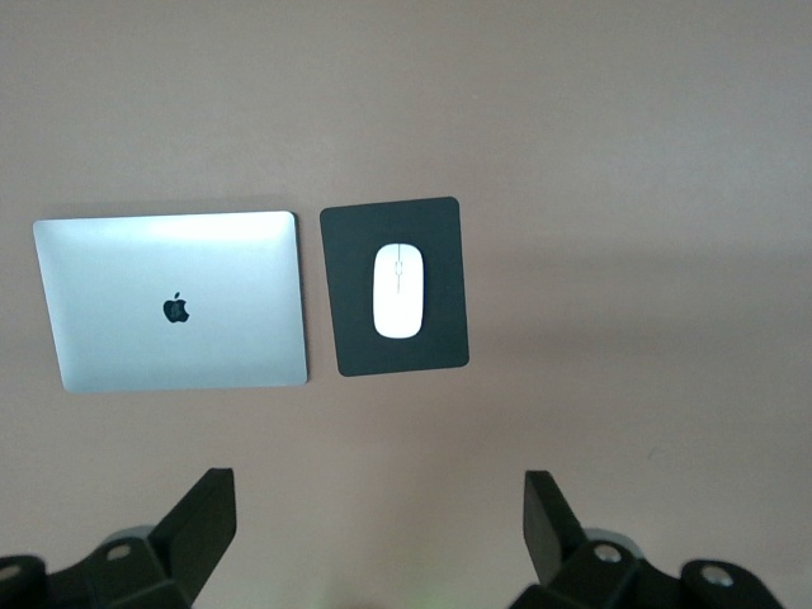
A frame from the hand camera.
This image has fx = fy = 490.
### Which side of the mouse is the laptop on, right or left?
left

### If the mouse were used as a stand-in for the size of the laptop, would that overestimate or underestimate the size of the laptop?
underestimate

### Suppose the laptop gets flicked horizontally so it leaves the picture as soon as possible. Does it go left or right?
left

